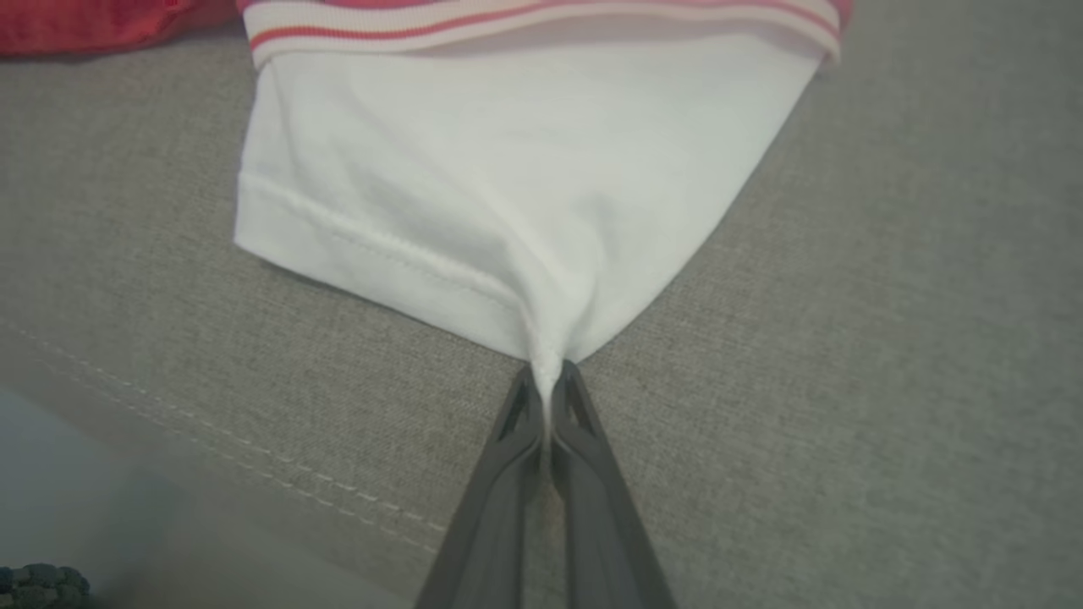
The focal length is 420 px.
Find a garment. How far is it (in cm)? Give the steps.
Position in the image: (505, 146)
Edge pixels: (239, 195), (735, 195)
Span in pixels = 735 − 239 = 496 px
True span ≈ 12.2 cm
Depth = focal length × true span / span in pixels = 420 × 12.2 / 496 = 10.3 cm
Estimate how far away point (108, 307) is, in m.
0.118
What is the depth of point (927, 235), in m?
0.092
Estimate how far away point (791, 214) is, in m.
0.096
